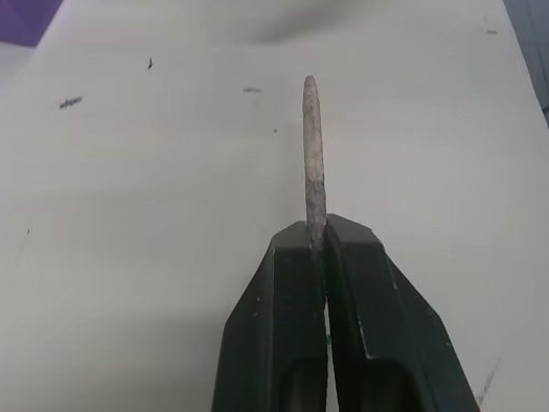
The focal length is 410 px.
(1) What's the depth of the point at [154, 274] in this frame?
Solution: About 11.8 centimeters
(2) What is the distance between the camera and the point at [143, 218]?
Solution: About 12.6 centimeters
(3) Give me the direct distance from the point at [143, 218] to the point at [61, 128].
Solution: About 4.8 centimeters
(4) What depth would a depth sensor at the camera report for the point at [134, 237]?
Solution: About 12.3 centimeters
